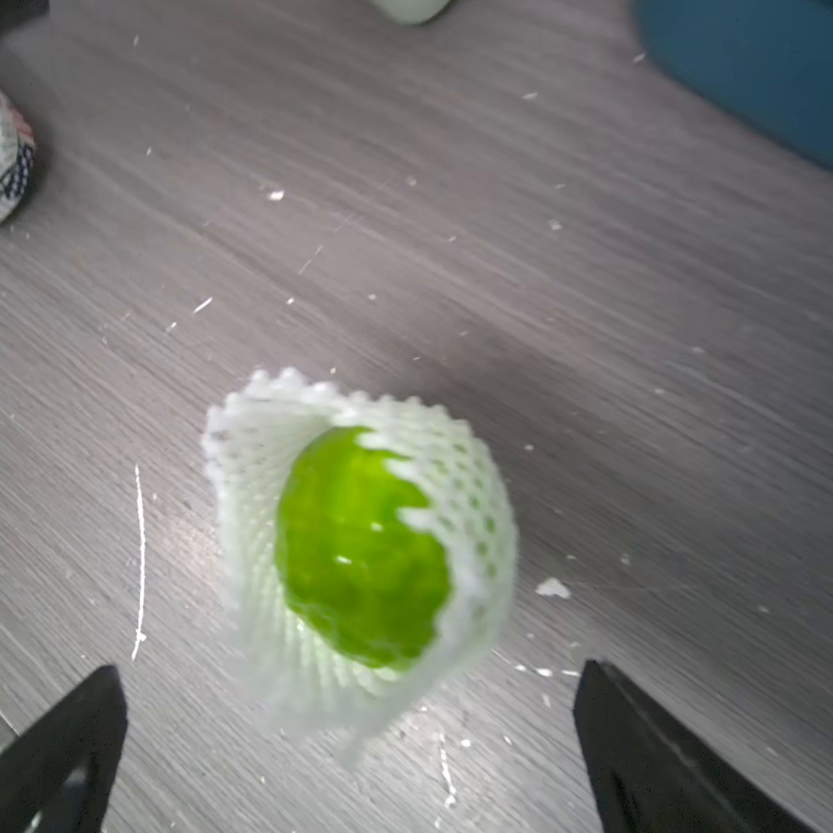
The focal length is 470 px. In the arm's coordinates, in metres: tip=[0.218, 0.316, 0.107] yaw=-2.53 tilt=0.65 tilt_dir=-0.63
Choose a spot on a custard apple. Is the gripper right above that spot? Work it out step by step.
Custard apple: at (360, 547)
Spot straight below the gripper: (421, 593)
Error right in the image ~ -0.005 m
Error up in the image ~ 0.024 m
Image right, in the arm's axes = (cos(yaw), sin(yaw)) = (cos(-2.53), sin(-2.53)) = (-0.819, -0.574)
Image up, in the arm's axes = (-sin(yaw), cos(yaw)) = (0.574, -0.819)
Move = error right * image right + error up * image up = -0.005 * (-0.819, -0.574) + 0.024 * (0.574, -0.819) = (0.018, -0.017) m
New position = tip + move = (0.218, 0.316) + (0.018, -0.017) = (0.236, 0.299) m
Length of the move = sqrt(0.018**2 + (-0.017)**2) = 0.025 m
Lined up (within 0.02 m)? 0.025 >= 0.02, so no
